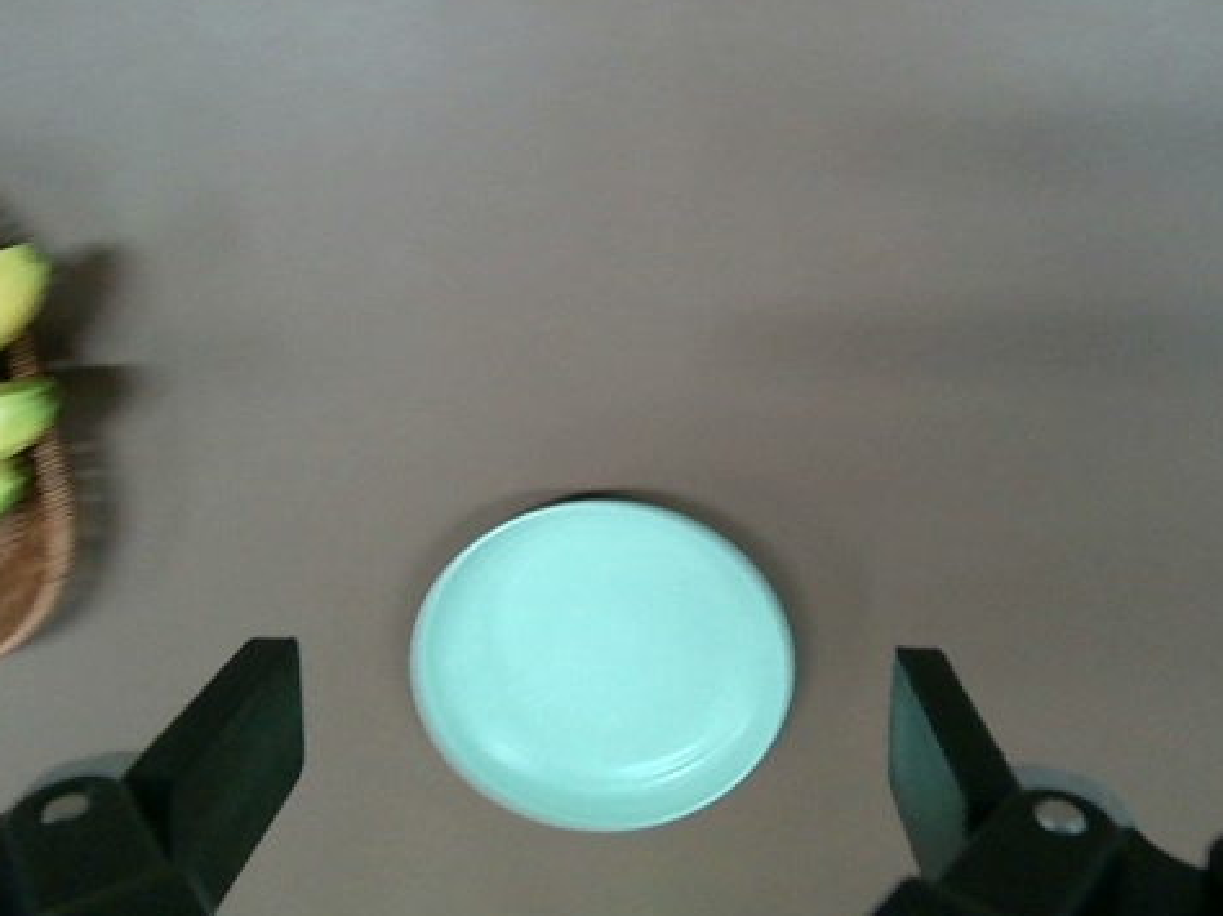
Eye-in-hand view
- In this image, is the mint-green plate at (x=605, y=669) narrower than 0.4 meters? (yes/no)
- Yes.
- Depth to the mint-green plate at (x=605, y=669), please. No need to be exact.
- 22 inches.
